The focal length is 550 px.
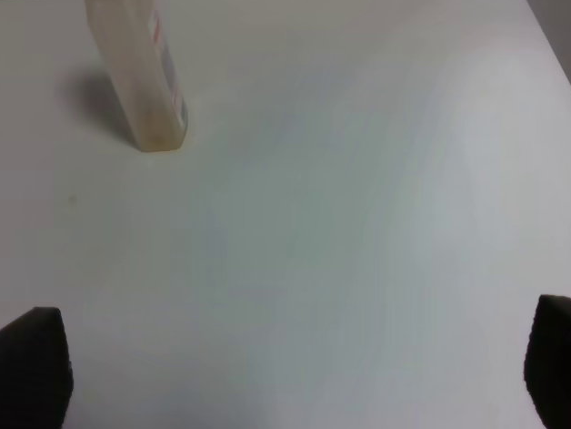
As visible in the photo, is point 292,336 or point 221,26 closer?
point 292,336

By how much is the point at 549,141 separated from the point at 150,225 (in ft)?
1.197

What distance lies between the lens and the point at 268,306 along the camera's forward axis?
0.414 m

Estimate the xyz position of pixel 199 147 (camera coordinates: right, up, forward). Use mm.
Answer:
(-82, 64, 521)

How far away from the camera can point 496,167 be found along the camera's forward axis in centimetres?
48.8

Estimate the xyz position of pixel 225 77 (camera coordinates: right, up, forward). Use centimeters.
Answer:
(-6.3, 14.4, 58.2)

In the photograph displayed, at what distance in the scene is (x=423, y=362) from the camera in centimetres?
38.2

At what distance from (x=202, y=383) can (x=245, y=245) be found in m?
0.117

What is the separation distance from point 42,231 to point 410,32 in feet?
1.422

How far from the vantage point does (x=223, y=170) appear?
50.1 centimetres

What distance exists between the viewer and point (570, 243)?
436 mm

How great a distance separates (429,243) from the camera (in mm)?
442

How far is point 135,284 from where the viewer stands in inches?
16.97

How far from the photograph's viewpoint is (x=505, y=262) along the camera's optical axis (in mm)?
428

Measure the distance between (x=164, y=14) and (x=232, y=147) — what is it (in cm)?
24.3

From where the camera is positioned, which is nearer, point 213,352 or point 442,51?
point 213,352

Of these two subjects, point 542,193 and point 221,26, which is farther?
point 221,26

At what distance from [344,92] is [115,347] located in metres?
0.328

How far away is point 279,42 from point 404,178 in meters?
0.235

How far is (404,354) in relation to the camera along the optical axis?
0.386 metres

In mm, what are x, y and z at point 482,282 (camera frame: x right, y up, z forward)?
(149, -52, 418)
